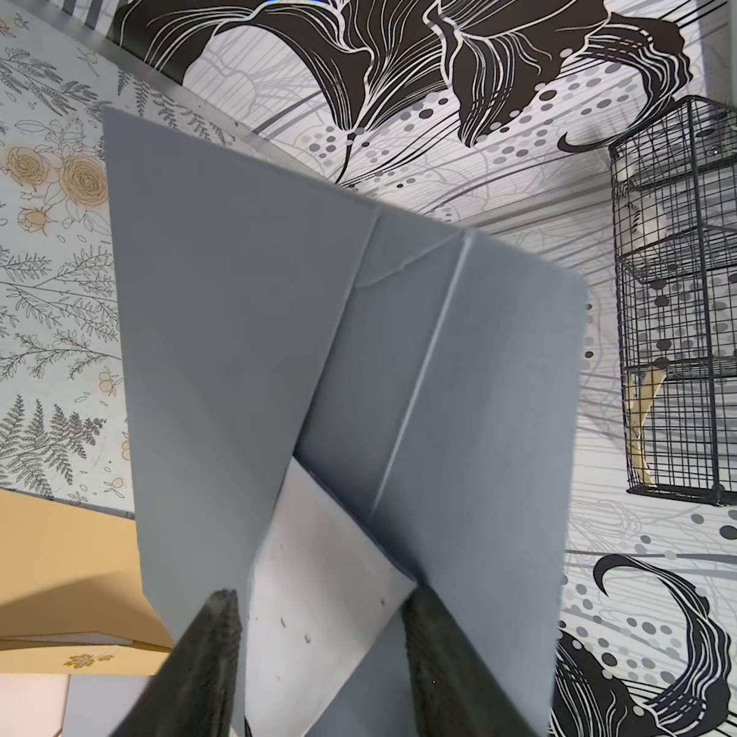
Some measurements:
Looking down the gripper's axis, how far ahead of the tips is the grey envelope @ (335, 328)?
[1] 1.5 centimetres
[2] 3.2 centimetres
[1]
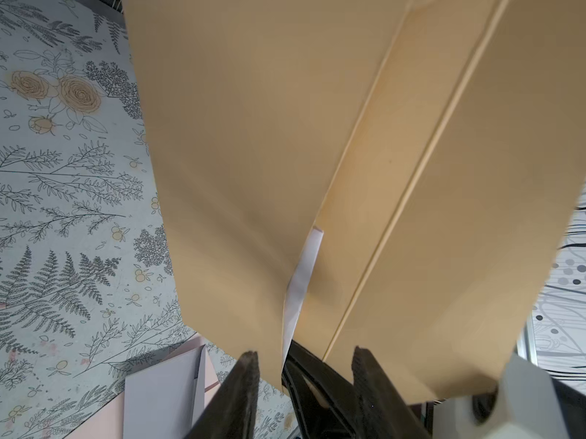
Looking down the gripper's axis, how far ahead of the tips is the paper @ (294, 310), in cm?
3.3 centimetres
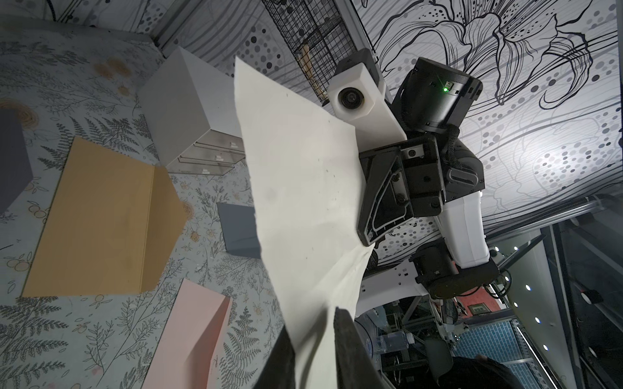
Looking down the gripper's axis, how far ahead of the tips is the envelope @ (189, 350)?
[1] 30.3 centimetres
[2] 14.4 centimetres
[2]
